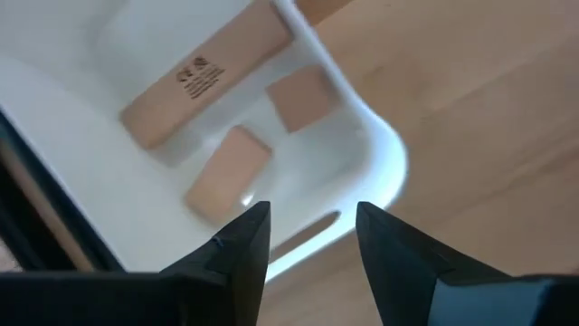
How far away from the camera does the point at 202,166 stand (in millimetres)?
210

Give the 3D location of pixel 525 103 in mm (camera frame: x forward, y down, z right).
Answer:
(180, -39, 145)

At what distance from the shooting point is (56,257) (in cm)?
23.1

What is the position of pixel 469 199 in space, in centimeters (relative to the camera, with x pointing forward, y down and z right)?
(19.3, 2.2, 11.8)

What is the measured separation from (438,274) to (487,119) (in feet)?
0.536

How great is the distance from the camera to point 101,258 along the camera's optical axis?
0.216m

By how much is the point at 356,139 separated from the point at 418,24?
0.261 ft

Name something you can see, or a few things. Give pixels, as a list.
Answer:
- white bin [380, 172]

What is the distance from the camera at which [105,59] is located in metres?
0.206

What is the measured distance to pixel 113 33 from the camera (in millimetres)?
203

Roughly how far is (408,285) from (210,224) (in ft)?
0.527

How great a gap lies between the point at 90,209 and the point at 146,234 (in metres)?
0.032

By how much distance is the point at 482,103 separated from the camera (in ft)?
0.600

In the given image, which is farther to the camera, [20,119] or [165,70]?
[165,70]

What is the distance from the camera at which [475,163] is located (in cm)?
18.9

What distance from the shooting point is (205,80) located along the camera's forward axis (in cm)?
18.6

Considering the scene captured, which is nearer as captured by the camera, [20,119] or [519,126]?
[20,119]
